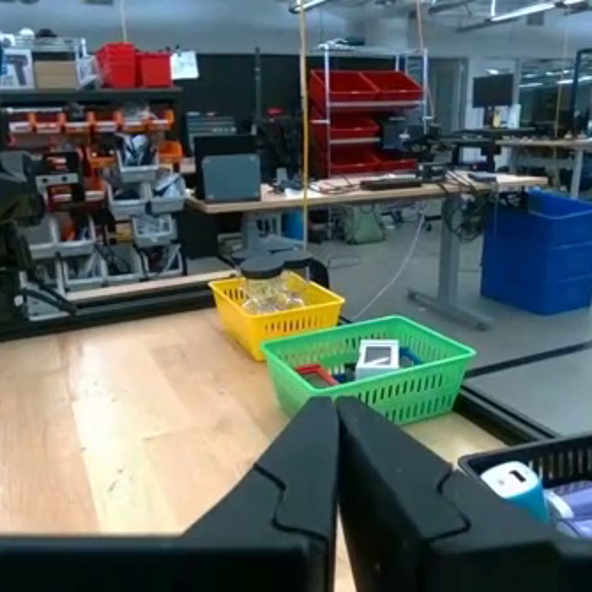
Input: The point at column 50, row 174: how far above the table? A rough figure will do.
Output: Its height is 20 cm.
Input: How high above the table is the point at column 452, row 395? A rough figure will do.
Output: It's 2 cm up.
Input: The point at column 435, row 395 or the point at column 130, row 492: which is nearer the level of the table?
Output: It's the point at column 130, row 492.
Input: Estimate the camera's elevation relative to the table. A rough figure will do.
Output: The camera is at 24 cm.
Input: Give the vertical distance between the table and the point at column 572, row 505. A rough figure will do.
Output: Its height is 4 cm.
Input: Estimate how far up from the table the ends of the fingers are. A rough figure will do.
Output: I'd estimate 19 cm.
